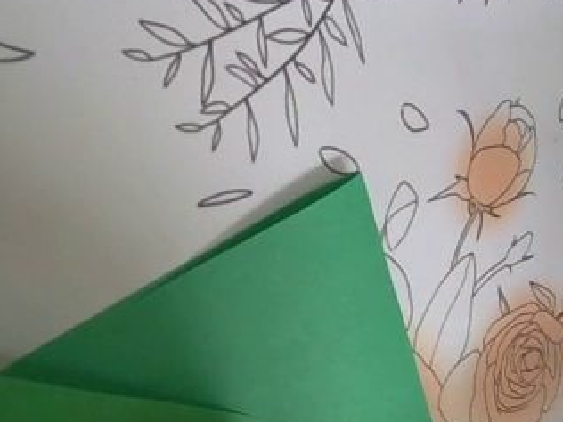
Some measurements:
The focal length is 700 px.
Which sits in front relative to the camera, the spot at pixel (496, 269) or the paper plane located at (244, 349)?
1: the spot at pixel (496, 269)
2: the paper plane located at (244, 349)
2
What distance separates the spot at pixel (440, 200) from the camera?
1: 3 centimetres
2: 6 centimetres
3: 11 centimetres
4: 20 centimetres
3
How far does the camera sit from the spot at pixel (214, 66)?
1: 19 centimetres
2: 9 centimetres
2
